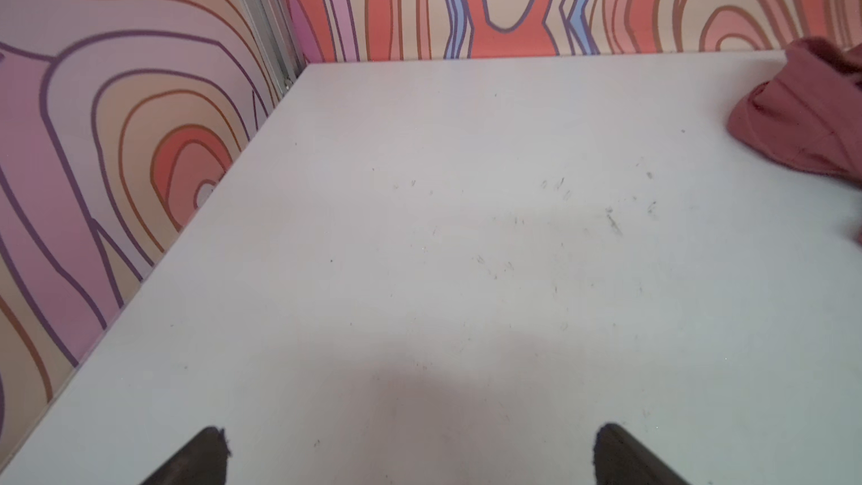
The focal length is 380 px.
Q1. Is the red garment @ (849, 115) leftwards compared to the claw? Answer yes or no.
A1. No

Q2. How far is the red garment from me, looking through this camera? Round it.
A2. ~0.21 m

